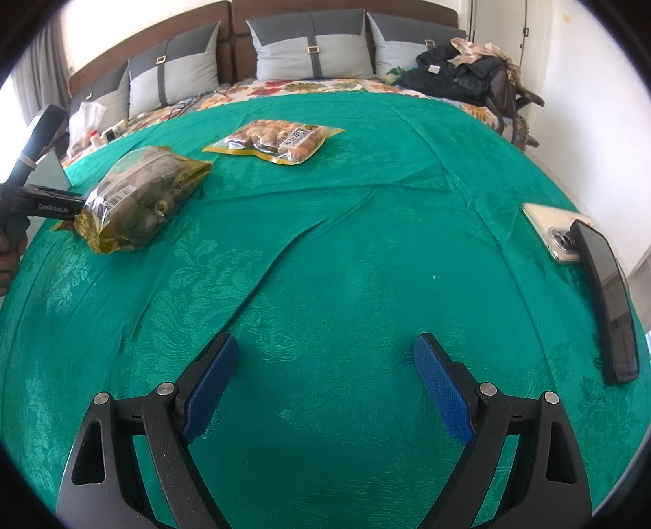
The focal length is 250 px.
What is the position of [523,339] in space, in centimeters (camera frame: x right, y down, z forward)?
(12.0, 4.2, 10.9)

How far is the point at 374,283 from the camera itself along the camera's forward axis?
0.138 meters

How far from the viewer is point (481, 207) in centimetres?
18.1

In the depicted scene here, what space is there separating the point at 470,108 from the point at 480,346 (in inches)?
39.83

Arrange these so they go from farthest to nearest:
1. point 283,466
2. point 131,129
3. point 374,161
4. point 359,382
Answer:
point 131,129, point 374,161, point 359,382, point 283,466

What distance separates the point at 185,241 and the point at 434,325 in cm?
17.2

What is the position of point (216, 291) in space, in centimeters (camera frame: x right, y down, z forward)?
(-6.1, 1.3, 13.7)

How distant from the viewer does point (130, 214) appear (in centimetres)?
13.7

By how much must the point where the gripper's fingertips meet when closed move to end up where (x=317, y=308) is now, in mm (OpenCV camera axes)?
(-3, -17, 0)

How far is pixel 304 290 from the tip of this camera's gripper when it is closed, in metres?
0.028

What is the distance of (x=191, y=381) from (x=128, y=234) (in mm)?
136

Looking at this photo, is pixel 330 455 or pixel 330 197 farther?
pixel 330 197

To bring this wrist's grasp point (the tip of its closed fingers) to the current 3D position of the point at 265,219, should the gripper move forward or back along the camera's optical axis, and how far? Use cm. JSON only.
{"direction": "forward", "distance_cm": 4.5}

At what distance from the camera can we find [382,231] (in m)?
0.163

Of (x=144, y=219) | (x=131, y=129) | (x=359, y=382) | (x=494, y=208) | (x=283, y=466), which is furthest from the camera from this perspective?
(x=131, y=129)

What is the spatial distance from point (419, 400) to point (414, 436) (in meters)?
0.018

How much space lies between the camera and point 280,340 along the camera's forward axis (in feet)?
0.391

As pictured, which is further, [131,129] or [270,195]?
[131,129]

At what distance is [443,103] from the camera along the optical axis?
42.1cm

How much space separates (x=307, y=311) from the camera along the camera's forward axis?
5.07 inches

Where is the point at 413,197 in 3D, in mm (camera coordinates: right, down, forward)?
(73, -58, 187)

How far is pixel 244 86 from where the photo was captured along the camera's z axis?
2.873ft

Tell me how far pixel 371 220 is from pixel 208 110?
47.3cm

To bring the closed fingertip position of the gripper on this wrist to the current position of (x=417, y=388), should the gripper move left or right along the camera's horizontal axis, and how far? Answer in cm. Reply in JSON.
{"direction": "right", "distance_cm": 4.3}

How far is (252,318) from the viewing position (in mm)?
127

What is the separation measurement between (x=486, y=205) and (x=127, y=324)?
0.953 feet

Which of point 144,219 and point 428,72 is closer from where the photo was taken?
point 144,219
